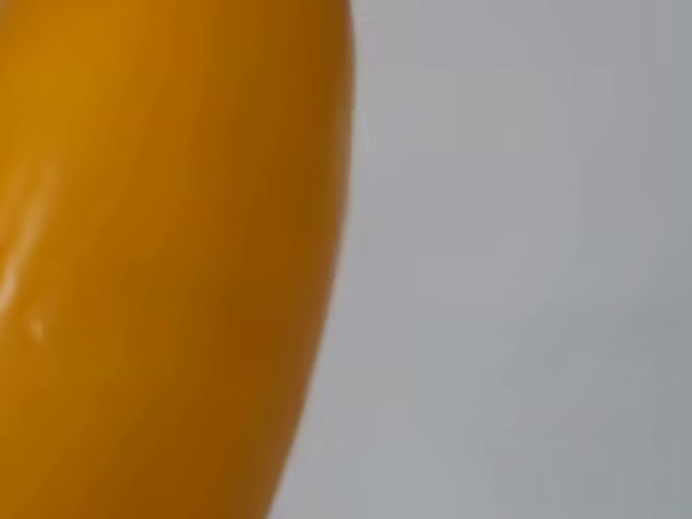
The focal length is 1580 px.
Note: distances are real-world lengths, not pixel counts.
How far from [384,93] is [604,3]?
0.228ft

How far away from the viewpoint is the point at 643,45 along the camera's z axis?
475 millimetres

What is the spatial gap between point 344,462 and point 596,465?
61mm

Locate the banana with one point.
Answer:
[66,391]

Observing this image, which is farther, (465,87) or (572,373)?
(465,87)

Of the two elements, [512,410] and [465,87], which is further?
[465,87]

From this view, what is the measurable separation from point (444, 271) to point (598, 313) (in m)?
0.047

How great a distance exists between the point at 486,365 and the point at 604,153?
7.9 centimetres

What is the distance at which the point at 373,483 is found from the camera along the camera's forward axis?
1.262 ft

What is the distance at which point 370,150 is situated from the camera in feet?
1.573

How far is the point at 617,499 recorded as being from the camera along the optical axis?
1.186ft

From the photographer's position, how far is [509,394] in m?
0.394

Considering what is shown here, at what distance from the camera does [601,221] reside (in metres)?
0.429

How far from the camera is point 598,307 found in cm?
40.6

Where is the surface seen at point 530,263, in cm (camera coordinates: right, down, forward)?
(4.8, 0.1, 42.5)

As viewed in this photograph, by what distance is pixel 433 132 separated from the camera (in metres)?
0.476

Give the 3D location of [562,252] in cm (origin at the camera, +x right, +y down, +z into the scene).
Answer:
(5.6, -0.1, 42.5)
